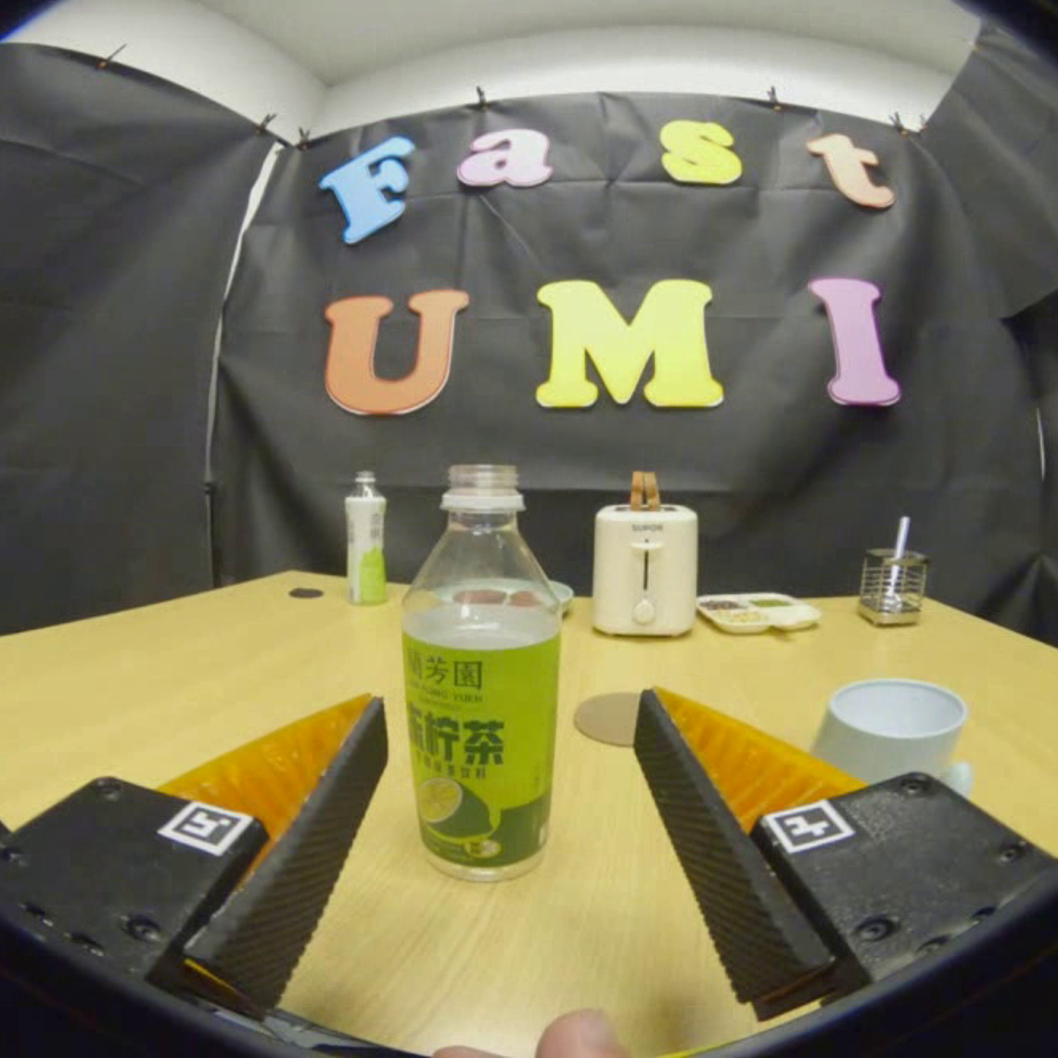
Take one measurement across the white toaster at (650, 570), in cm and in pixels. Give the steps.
True size ~ 11.7 cm
Opposite edges: (593, 570), (695, 570)
Size in pixels = 695 - 593 = 102 px
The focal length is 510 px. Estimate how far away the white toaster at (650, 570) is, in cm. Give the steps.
Distance from the camera = focal length * true size / size in pixels = 510 * 11.7 / 102 = 58.5 cm
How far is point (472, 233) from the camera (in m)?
0.918
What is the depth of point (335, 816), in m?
0.087
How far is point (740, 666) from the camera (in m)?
0.437
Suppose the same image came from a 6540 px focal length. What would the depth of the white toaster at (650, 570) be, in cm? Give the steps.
Distance from the camera = focal length * true size / size in pixels = 6540 * 11.7 / 102 = 750.2 cm
